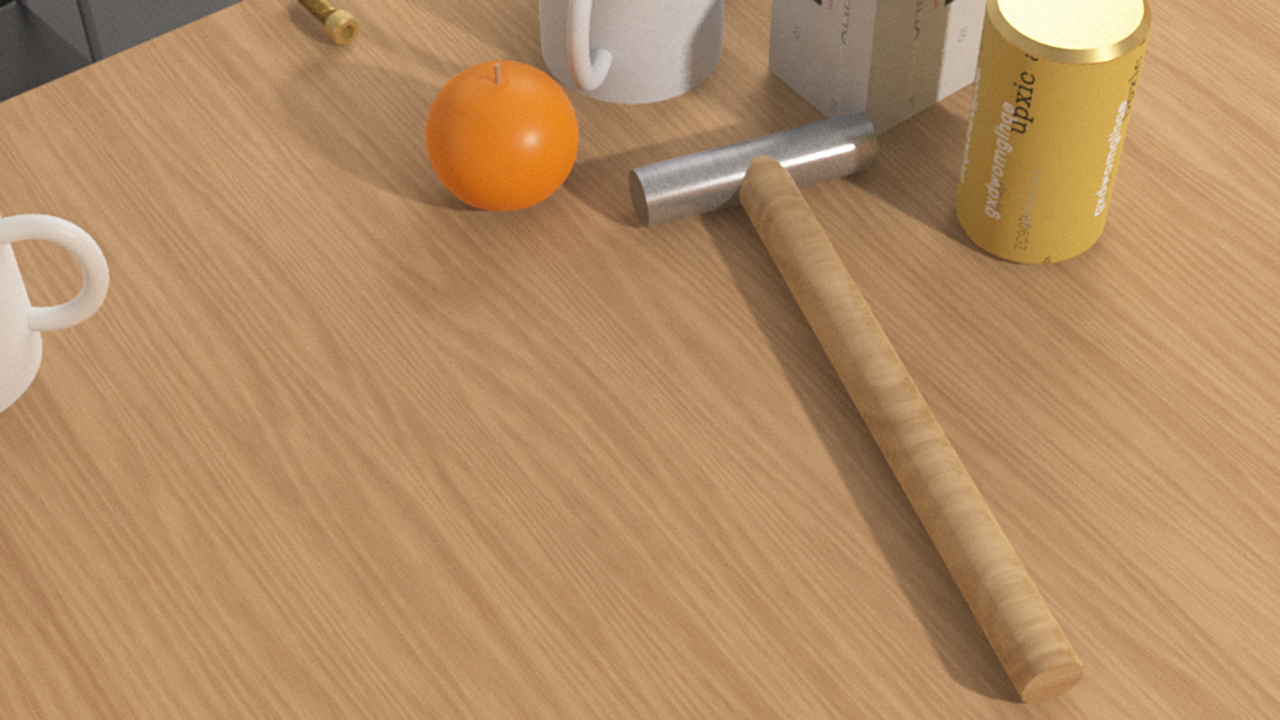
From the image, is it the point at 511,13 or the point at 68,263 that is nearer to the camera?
the point at 68,263

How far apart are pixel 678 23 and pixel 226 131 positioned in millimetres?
216

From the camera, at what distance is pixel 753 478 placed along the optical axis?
0.827m

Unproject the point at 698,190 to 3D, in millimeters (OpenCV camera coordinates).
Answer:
(26, -74, 907)

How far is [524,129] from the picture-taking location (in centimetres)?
88.4

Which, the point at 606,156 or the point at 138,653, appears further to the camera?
the point at 606,156

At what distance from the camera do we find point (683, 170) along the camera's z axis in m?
0.907

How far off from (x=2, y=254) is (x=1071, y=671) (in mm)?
442

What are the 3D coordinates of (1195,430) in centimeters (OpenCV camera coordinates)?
(22.6, 2.9, 84.3)

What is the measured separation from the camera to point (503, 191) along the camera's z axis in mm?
894

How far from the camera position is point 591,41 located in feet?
3.122

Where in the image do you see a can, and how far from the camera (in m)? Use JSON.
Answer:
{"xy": [1048, 124], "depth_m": 0.839}

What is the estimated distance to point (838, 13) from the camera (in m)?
0.920

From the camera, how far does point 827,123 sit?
927 mm

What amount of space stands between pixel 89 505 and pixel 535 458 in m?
0.178

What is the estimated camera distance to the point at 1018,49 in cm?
82.0

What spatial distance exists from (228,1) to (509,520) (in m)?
1.696

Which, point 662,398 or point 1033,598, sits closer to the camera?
point 1033,598
